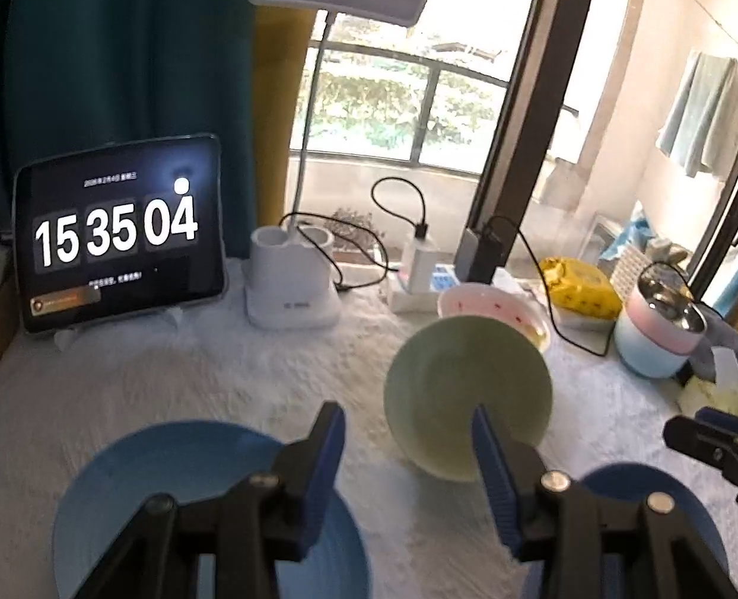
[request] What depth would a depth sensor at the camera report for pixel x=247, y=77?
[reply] 292 mm.
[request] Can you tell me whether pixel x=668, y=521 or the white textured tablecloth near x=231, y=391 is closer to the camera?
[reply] Pixel x=668, y=521.
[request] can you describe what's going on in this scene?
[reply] a gripper with two dark fingers is reaching over a table with a white textured cover and a few round dishes on it. towards the back there's a tablet, a white holder with a lamp stem, some chargers with black cables and a yellow packet. behind it all are dark curtains and a bright window with greenery outside.
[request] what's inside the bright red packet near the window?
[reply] the packet near the window is yellow, not red, and i can't tell what's inside.
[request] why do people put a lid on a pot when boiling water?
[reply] to trap heat so it boils faster
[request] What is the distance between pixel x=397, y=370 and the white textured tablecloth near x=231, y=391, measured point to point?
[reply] 145 mm.
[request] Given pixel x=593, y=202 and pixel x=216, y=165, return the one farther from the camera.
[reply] Pixel x=593, y=202.
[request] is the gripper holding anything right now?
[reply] no, it looks empty
